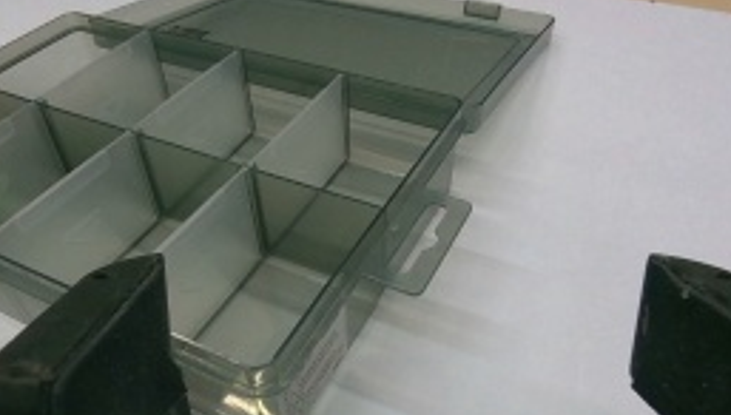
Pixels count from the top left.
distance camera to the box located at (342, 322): 171 millimeters
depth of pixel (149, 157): 216 millimeters
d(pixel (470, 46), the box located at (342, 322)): 203 millimeters
